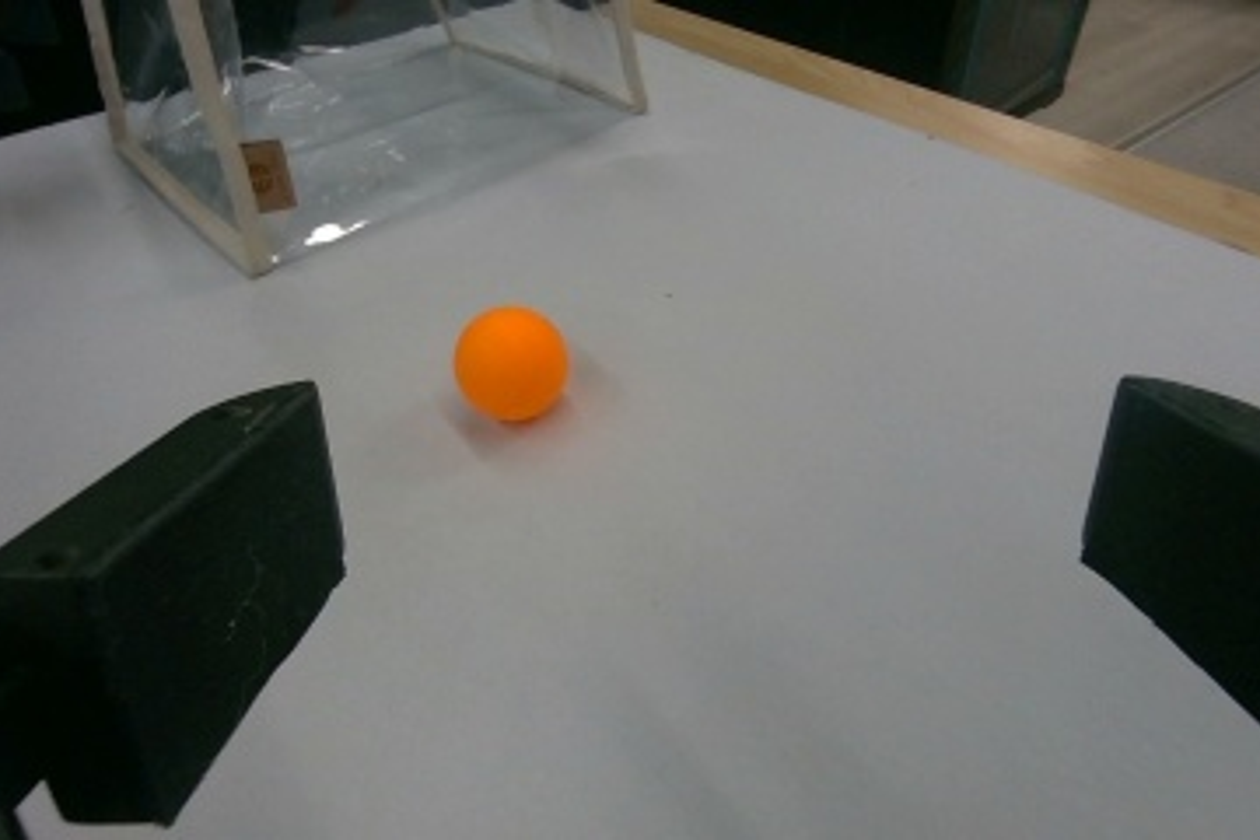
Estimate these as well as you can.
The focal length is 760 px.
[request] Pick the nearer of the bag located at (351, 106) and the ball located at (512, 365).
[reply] It's the ball.
